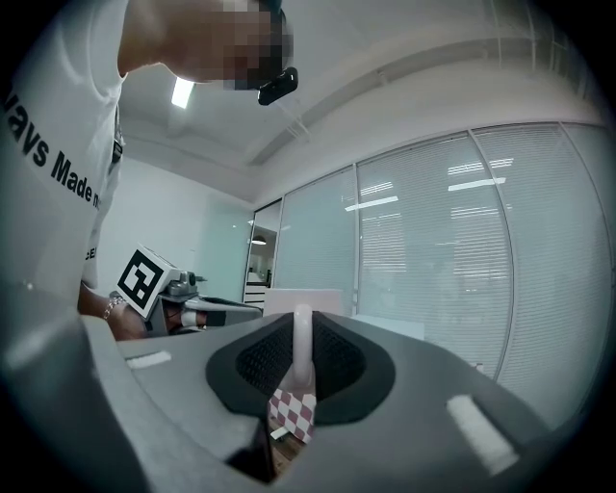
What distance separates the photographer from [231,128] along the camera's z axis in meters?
2.250

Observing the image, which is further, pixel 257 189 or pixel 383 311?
pixel 257 189

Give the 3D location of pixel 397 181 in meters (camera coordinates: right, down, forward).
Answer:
(0.844, -0.590, 1.188)

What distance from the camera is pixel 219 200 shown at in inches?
104.39

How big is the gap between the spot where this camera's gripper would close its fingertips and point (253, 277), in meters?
3.144

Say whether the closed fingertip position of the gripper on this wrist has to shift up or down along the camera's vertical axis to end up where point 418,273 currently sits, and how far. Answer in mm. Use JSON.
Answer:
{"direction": "down", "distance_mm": 178}

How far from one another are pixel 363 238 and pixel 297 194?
125.8 centimetres

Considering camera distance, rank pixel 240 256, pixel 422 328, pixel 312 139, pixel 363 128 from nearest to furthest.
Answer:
pixel 422 328, pixel 363 128, pixel 312 139, pixel 240 256

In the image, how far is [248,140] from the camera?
100.57 inches

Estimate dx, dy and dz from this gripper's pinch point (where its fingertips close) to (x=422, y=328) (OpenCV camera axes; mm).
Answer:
(749, 504, 621)

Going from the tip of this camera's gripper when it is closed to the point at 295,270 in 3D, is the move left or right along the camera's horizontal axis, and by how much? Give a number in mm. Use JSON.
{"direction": "left", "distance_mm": 170}

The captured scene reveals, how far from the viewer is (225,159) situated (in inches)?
109.04

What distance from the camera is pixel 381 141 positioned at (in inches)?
52.08

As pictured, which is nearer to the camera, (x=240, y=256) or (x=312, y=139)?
(x=312, y=139)

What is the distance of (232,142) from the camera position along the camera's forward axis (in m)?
2.584

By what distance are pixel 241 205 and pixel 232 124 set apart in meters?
1.683

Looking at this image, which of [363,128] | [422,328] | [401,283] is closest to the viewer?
[422,328]

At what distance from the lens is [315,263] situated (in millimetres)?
1664

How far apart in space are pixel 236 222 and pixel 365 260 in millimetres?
2643

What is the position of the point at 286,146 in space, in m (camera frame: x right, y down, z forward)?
(-0.474, -2.063, 2.741)

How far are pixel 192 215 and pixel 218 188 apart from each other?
813 mm

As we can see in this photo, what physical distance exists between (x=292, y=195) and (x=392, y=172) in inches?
58.15

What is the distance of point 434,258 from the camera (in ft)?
2.902

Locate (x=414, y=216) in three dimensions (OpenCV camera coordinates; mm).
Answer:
(881, -231, 1047)

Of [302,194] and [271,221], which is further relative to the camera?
[271,221]

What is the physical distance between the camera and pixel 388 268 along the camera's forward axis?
1126 millimetres

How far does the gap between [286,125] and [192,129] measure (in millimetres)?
2020
